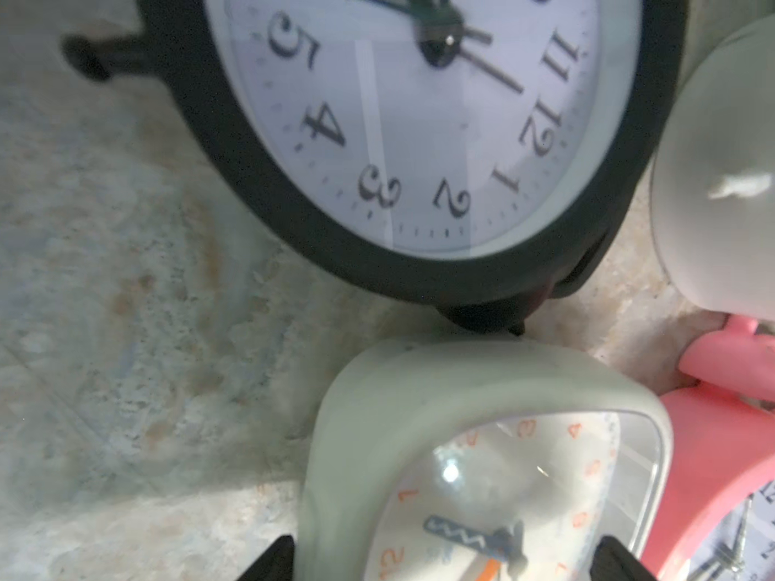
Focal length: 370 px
Suppose a toy car drives from the white clock seen at (770, 237) straight to the photo's right side. Does it have to cross the middle of the photo? no
In top-left-origin pixel coordinates, would checking whether the y of the white clock seen at (770, 237) exceeds the y of the pink round alarm clock seen at (755, 543) return true? no
